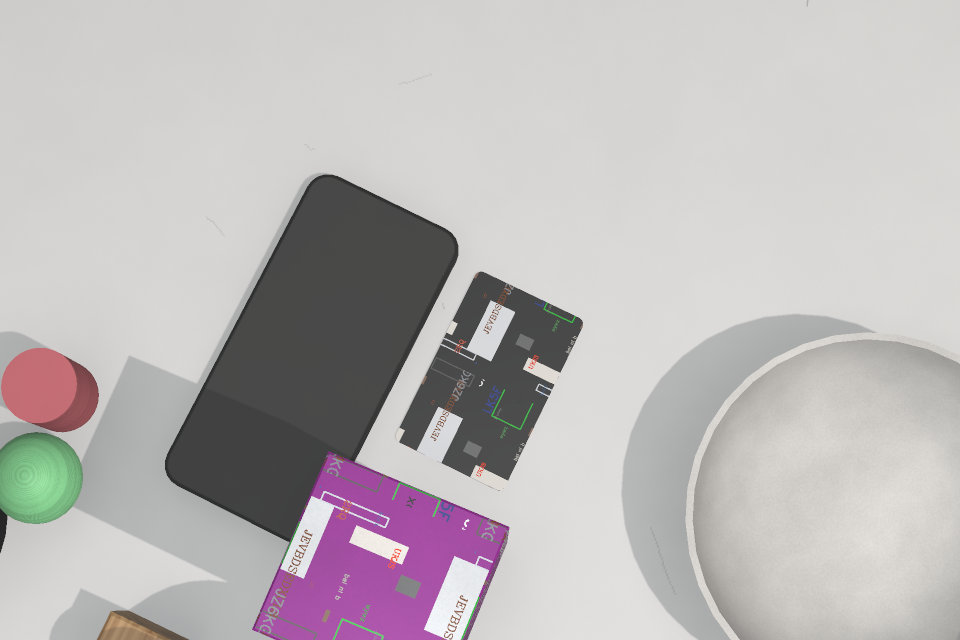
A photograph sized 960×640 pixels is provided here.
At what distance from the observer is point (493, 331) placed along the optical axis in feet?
2.633

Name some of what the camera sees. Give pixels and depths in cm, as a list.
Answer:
- ball (38, 478): 75.6 cm
- phone (311, 353): 79.4 cm

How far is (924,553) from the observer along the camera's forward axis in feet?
2.565

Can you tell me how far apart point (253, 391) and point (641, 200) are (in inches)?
7.70

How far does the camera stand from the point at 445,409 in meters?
0.797

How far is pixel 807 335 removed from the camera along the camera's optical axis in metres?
0.802

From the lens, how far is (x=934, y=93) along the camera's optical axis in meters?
0.818

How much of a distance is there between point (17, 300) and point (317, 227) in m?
0.140

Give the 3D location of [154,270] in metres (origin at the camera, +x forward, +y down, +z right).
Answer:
(0.809, -0.022, -0.148)

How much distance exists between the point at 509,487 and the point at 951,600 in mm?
198

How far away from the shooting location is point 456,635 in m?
0.597

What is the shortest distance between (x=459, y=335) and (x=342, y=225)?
0.238 ft

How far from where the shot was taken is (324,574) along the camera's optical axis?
0.600m

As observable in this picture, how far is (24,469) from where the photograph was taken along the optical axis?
0.756 metres

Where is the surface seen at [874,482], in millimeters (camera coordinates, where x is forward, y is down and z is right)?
(787, 72, 174)
